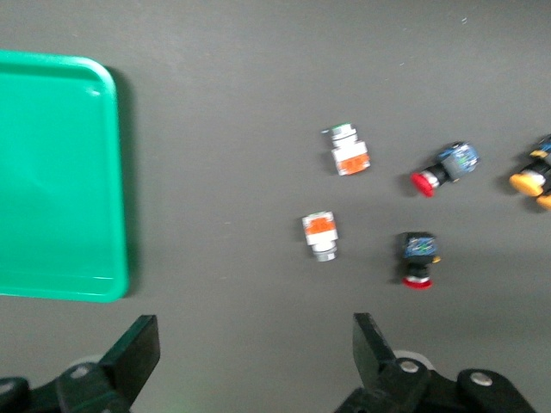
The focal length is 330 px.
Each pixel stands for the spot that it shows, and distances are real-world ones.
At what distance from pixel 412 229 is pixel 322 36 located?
0.281 metres

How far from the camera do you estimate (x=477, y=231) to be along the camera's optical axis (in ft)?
1.521

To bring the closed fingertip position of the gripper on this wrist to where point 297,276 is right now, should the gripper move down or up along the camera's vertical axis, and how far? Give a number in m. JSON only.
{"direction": "down", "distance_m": 0.035}

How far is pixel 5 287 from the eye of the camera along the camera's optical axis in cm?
48.0

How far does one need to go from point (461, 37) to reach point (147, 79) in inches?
15.35

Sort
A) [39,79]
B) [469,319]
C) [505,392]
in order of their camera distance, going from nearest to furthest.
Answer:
[505,392], [39,79], [469,319]

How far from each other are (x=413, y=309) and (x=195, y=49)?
473 millimetres

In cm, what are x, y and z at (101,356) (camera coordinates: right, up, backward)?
(-28.8, -23.9, -53.9)

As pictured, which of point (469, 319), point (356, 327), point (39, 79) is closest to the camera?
point (356, 327)

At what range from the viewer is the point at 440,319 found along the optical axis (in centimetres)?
50.3

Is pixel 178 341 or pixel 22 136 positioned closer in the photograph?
pixel 22 136

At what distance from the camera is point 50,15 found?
1.333 ft

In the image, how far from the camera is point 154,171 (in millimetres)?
454

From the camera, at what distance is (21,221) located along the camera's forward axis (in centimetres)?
47.9

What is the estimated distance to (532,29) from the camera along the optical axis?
1.295 feet

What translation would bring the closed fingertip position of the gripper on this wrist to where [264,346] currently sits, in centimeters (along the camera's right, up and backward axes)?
(-1.1, -15.3, -36.0)

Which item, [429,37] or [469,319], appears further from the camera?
[469,319]

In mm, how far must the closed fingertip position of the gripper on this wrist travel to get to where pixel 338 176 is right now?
318

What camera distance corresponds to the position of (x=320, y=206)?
0.462m

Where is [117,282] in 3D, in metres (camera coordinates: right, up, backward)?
(-0.228, -0.103, -0.470)

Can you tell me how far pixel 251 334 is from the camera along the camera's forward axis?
51.9 centimetres

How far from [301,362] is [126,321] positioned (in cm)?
28.5

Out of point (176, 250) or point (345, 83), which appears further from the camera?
point (176, 250)

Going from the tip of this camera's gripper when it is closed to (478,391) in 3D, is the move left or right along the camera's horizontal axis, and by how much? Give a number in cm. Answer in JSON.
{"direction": "right", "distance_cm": 6.6}

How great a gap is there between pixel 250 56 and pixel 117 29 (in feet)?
0.550

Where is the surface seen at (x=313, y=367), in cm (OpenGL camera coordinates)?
(5.7, -25.3, -53.3)

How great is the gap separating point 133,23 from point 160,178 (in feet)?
0.633
